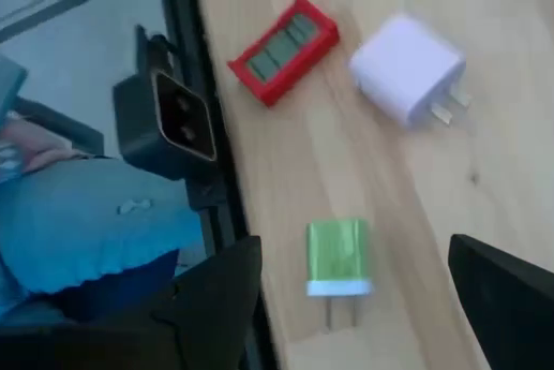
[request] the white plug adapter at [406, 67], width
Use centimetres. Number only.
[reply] 5.0
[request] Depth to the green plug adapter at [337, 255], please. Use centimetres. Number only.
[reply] 16.0
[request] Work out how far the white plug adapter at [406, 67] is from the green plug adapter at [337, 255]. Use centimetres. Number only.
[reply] 9.7
